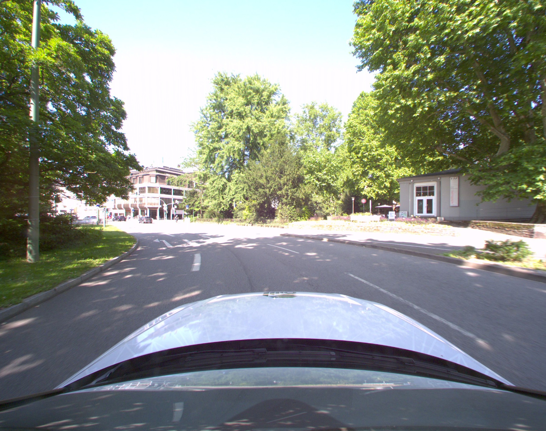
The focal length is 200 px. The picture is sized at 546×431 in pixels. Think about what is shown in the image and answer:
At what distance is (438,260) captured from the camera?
6.34 m

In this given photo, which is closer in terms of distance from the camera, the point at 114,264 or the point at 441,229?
the point at 114,264

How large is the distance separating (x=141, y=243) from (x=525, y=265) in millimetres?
15975

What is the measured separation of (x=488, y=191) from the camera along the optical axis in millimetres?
15940

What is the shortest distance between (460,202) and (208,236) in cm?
2522

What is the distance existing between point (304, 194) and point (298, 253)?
52.3ft

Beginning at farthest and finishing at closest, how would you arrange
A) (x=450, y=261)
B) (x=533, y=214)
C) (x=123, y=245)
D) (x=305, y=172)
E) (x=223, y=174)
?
(x=223, y=174)
(x=305, y=172)
(x=533, y=214)
(x=123, y=245)
(x=450, y=261)

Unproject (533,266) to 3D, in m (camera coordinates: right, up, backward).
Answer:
(6.13, -1.24, -4.89)

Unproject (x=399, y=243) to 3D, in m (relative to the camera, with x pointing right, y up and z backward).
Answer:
(5.59, -1.31, -9.29)

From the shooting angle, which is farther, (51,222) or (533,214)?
(533,214)

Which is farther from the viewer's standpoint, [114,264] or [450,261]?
[114,264]

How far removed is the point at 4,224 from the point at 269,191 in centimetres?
1856

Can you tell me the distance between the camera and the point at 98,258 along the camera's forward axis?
6.98 metres

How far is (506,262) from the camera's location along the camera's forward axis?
5.36 metres

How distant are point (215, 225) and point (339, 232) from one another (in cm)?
2095

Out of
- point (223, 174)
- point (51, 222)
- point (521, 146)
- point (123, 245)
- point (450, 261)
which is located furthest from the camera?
point (223, 174)

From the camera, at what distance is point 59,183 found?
9432mm

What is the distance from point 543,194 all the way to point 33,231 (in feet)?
98.2

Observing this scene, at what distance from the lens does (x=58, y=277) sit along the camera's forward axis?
15.6ft

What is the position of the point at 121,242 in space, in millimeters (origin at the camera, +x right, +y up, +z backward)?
(-8130, -1469, -10660)

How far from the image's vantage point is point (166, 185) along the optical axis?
2652 inches

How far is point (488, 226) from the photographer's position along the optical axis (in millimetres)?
14391

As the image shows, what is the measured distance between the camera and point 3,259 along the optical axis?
6.25 metres
